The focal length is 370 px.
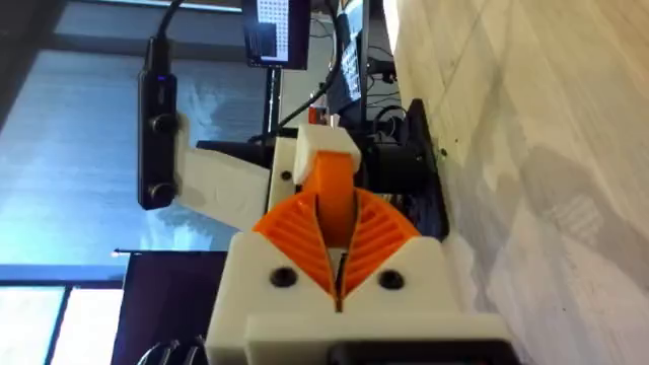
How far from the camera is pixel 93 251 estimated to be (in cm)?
189.3

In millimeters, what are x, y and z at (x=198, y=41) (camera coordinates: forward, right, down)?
(2562, -904, -942)

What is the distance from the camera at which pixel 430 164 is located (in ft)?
1.462

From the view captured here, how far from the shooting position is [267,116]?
2.408 metres

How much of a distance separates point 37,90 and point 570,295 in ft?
9.163

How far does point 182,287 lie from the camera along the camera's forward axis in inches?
63.76

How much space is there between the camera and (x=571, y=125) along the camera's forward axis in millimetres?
237

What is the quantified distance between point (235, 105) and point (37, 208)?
1211 mm

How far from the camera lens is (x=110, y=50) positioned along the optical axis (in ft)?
7.823

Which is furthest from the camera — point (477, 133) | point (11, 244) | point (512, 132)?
point (11, 244)

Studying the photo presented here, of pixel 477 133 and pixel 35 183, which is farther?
pixel 35 183

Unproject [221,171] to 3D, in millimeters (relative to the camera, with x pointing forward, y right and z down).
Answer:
(308, -89, -4)

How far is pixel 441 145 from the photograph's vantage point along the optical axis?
43.2 centimetres

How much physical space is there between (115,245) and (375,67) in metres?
1.705

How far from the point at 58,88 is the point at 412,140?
250.0cm

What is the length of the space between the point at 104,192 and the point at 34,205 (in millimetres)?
337

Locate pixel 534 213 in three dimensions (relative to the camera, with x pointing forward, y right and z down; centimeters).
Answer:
(26.7, 14.8, 2.6)

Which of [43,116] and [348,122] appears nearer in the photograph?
[348,122]

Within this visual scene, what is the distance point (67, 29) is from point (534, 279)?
9.847ft

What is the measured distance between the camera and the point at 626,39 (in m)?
0.202

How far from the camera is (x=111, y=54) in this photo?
237.2 cm

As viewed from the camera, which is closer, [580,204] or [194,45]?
[580,204]

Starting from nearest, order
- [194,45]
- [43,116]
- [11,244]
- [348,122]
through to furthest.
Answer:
[348,122] < [11,244] < [43,116] < [194,45]
